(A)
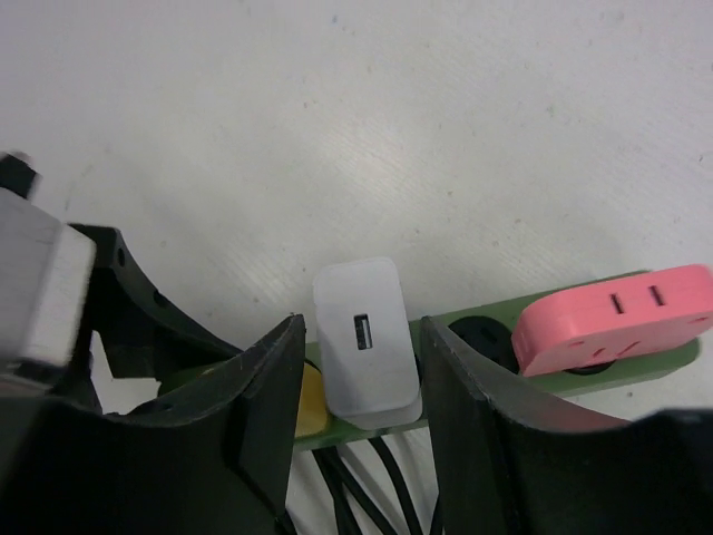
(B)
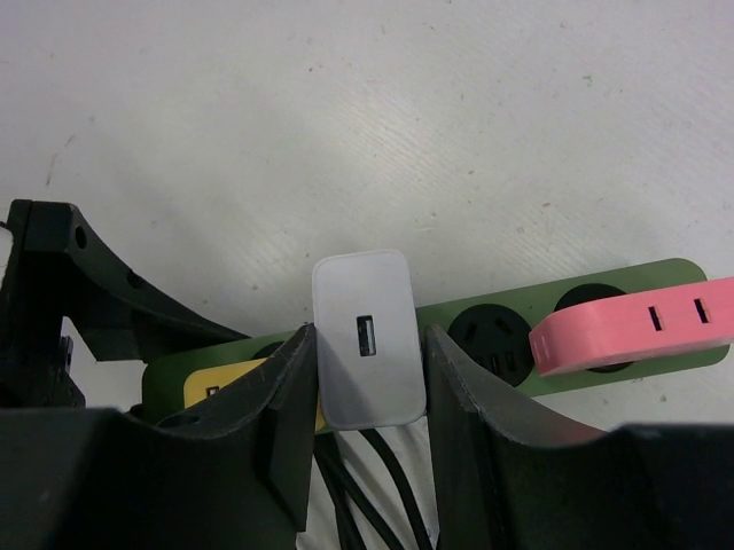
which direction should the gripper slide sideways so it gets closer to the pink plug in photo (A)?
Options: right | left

right

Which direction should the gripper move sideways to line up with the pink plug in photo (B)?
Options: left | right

right

